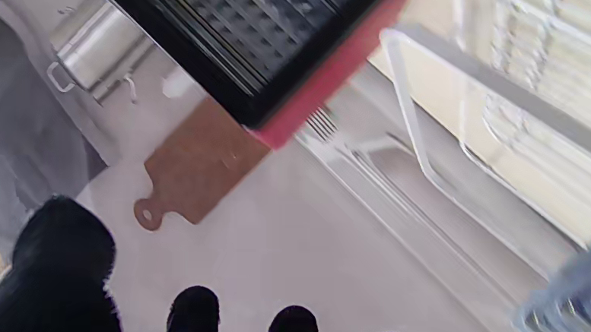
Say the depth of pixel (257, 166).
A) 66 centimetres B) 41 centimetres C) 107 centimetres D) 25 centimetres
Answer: A) 66 centimetres
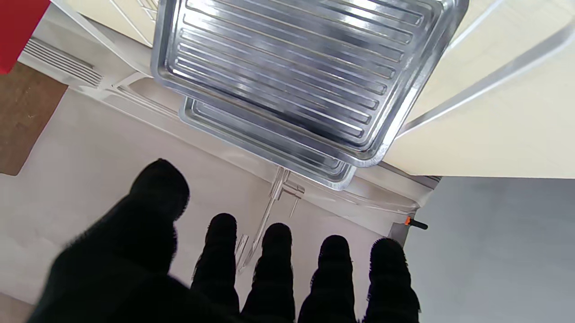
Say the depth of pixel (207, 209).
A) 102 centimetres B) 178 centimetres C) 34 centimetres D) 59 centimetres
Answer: D) 59 centimetres
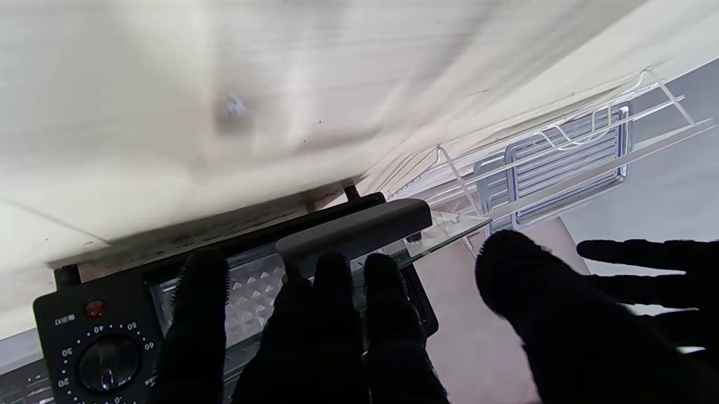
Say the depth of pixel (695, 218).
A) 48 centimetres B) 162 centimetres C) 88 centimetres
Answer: C) 88 centimetres
